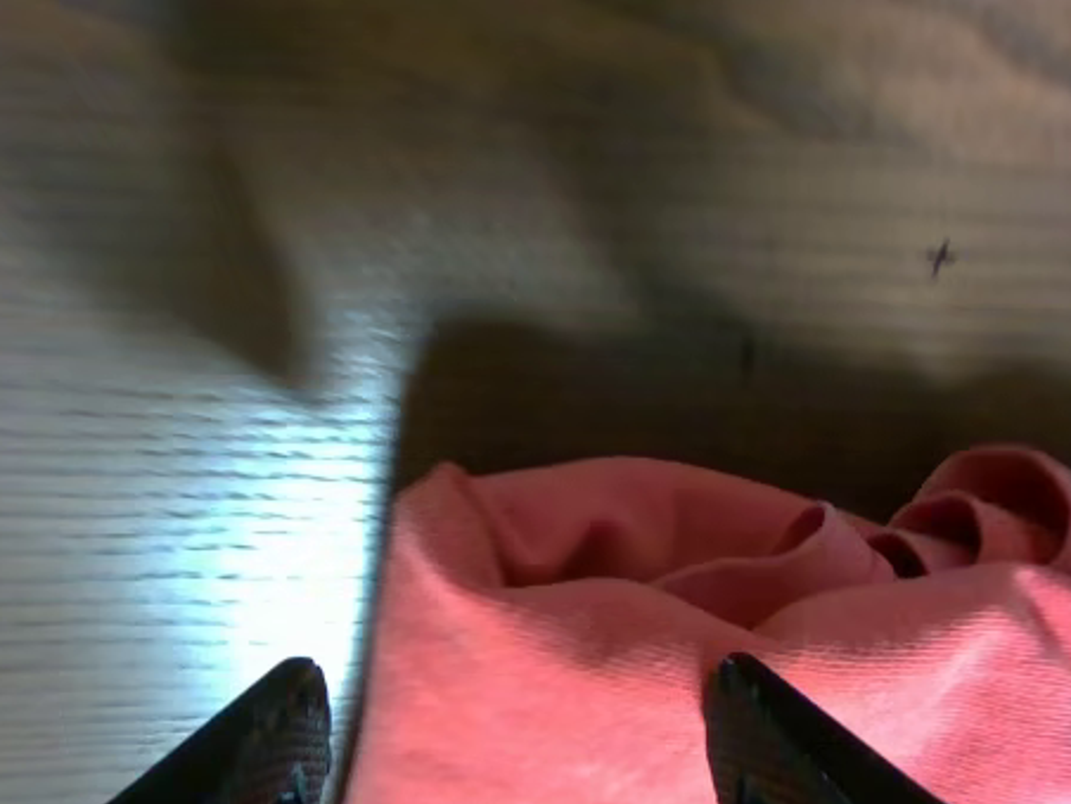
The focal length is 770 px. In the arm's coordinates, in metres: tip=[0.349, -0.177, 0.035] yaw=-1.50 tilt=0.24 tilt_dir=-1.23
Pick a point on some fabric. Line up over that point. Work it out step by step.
Fabric: pixel (1022, 643)
Where the gripper would land: (502, 667)
Error right in the image ≈ 0.072 m
Error up in the image ≈ -0.001 m
Image right, in the arm's axes = (cos(yaw), sin(yaw)) = (cos(-1.50), sin(-1.50)) = (0.071, -0.997)
Image up, in the arm's axes = (-sin(yaw), cos(yaw)) = (0.997, 0.071)
Move = error right * image right + error up * image up = 0.072 * (0.071, -0.997) + (-0.001) * (0.997, 0.071) = (0.004, -0.072) m
Goal = tip + move = (0.349, -0.177) + (0.004, -0.072) = (0.353, -0.249) m
Distance to move = sqrt(0.004^2 + (-0.072)^2) = 0.072 m
Lined up already (within 0.02 m)? 0.072 >= 0.02, so no
